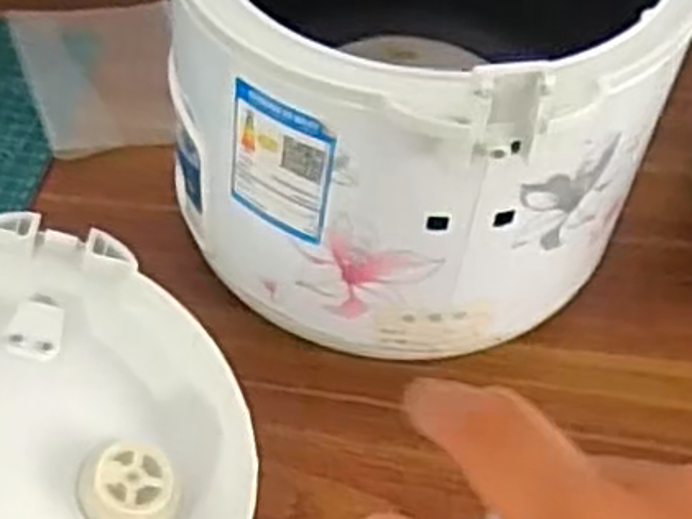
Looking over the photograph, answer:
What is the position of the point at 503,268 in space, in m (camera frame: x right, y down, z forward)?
(0.061, 0.004, 0.437)

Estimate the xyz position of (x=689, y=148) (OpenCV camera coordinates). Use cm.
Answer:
(17.3, -5.6, 58.1)

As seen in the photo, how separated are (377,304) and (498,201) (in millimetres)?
71

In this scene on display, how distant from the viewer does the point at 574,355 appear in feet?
1.708

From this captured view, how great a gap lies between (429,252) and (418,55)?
15.7 centimetres

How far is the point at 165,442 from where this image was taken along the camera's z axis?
46.1 cm

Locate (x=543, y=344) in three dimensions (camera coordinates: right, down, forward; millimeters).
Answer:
(92, 41, 525)

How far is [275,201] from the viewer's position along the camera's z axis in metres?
0.422

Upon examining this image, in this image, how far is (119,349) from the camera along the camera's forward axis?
0.476 m

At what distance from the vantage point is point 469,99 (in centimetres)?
36.0

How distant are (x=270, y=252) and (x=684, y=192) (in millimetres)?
232

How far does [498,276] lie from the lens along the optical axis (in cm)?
44.1

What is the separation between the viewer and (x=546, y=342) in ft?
1.725

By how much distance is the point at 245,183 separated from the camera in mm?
427

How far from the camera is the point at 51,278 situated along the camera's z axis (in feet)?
1.555

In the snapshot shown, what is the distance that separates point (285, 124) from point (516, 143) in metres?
0.082
